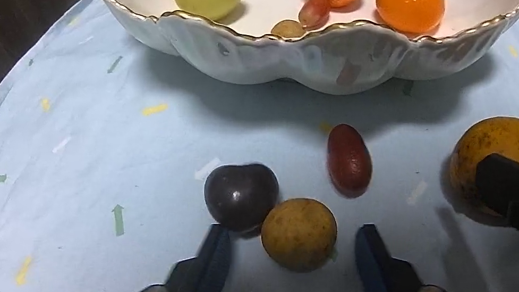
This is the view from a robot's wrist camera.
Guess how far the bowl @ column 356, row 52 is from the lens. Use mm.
107 mm
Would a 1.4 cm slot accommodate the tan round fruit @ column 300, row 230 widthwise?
no
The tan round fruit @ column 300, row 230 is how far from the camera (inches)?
4.2 in
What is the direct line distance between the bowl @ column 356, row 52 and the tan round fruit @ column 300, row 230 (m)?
0.063 m
